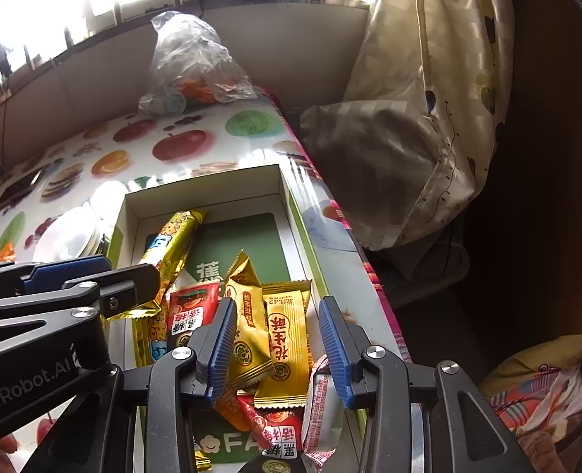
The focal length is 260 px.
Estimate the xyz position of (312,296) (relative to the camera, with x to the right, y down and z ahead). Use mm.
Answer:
(15, 40, 167)

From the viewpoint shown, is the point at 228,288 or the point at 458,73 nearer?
the point at 228,288

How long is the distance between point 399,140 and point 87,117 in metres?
0.717

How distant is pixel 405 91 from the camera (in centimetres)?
46.1

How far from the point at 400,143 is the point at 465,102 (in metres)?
0.165

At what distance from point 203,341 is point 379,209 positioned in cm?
47.7

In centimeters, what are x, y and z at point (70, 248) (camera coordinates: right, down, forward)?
(-15.4, 0.9, 12.9)

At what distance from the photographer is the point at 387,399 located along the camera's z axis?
0.184ft

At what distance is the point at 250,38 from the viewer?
435 mm

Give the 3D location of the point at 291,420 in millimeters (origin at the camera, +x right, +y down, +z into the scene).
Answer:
(2, 98, 111)

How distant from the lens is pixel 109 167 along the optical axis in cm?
29.7

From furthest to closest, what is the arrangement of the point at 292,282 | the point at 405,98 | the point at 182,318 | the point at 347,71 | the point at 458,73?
1. the point at 347,71
2. the point at 405,98
3. the point at 458,73
4. the point at 292,282
5. the point at 182,318

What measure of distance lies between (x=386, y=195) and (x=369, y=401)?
0.473 m

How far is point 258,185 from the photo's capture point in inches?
9.03

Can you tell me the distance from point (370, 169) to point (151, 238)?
0.426 m

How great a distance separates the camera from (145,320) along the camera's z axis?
0.131m

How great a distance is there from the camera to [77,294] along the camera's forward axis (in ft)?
0.191

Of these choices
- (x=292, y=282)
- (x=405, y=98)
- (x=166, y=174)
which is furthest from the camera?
(x=405, y=98)

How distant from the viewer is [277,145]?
308 mm

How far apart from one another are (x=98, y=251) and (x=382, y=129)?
1.639ft

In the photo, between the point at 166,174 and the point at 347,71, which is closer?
the point at 166,174

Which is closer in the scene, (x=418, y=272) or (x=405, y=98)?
(x=405, y=98)

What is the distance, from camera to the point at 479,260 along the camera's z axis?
0.609m
